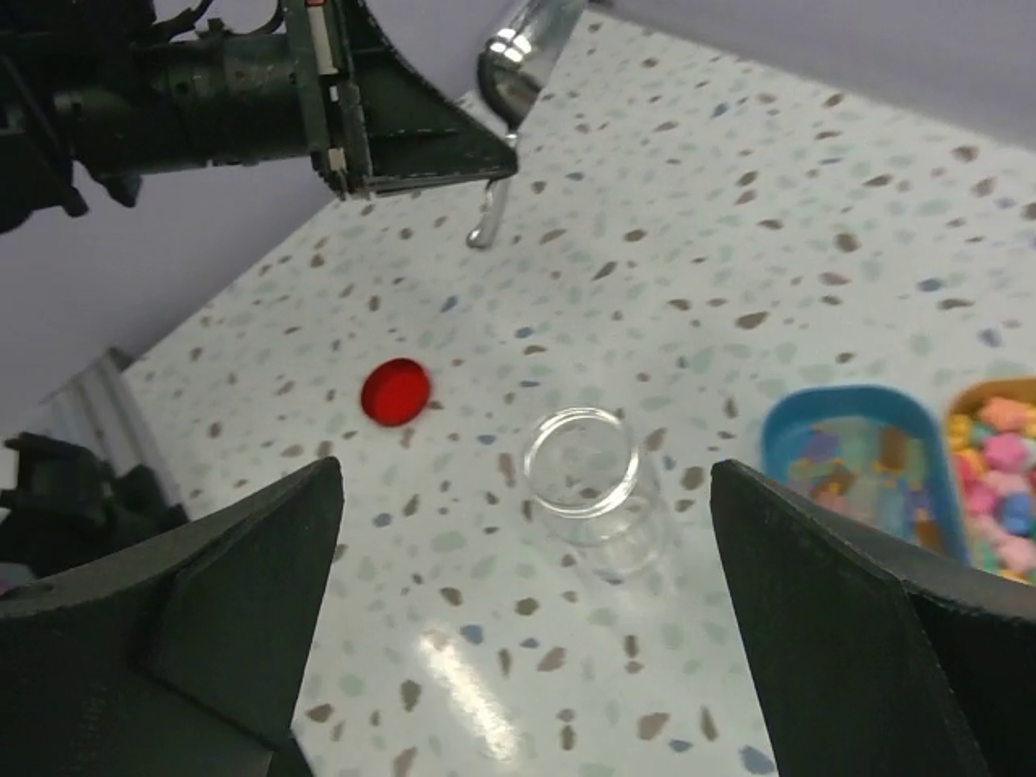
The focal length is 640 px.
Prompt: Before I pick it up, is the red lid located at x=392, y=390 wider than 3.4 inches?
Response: Nope

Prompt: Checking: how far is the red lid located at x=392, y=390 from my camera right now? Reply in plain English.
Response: The estimated depth of the red lid located at x=392, y=390 from the camera is 22.2 inches.

